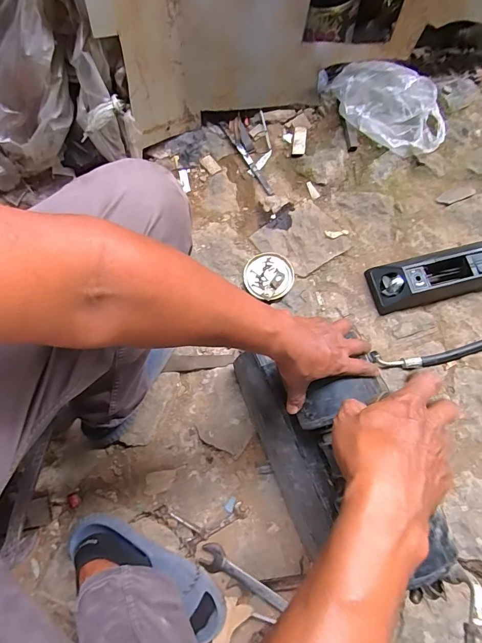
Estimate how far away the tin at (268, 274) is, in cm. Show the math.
Endpoints: (242, 277), (295, 277)
True size ≈ 11.4 cm
Size in the image = 295 - 242 = 53 px
Focal length ≈ 370 px
Distance = focal length × true size / size in the image = 370 × 11.4 / 53 = 79.6 cm
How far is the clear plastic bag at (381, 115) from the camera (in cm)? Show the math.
Endpoints: (319, 72), (445, 136)
True size ≈ 32.8 cm
Size in the image = √((445 - 319)² + (136 - 72)²) = 141 px
Distance = focal length × true size / size in the image = 370 × 32.8 / 141 = 86.1 cm
